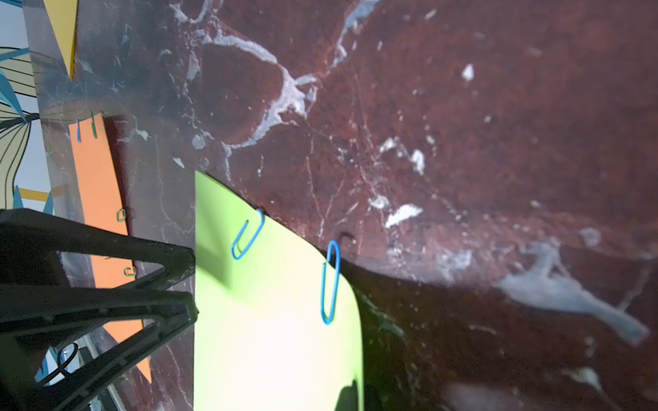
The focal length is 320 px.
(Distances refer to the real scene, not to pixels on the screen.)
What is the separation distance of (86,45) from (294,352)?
294 mm

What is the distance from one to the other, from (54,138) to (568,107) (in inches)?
21.94

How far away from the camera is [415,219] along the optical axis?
0.084 m

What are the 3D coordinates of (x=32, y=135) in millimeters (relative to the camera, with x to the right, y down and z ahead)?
(-480, -104, 574)

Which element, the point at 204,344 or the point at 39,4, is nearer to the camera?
the point at 204,344

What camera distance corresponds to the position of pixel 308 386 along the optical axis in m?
0.122

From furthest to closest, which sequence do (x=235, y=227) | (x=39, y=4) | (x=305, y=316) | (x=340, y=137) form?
(x=39, y=4), (x=235, y=227), (x=305, y=316), (x=340, y=137)

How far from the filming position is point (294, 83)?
0.111m

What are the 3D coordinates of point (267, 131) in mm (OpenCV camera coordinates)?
(-23, -26, 125)

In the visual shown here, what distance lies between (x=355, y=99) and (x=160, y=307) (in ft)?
0.377

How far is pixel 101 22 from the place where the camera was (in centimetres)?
24.7

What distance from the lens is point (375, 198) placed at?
9.3cm

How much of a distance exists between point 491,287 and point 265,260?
0.090 meters

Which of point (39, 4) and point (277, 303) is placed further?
point (39, 4)

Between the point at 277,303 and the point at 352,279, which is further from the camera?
the point at 277,303

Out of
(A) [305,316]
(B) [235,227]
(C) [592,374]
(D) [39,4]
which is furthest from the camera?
(D) [39,4]

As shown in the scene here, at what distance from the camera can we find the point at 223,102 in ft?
0.473

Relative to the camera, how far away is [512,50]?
0.208ft

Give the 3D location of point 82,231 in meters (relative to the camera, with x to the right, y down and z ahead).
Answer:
(-0.115, 0.012, 0.163)

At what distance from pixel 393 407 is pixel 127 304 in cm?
10.7

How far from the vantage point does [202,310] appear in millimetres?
186

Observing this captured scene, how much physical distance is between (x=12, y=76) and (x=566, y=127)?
0.735 meters

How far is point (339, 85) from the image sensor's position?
3.84 inches
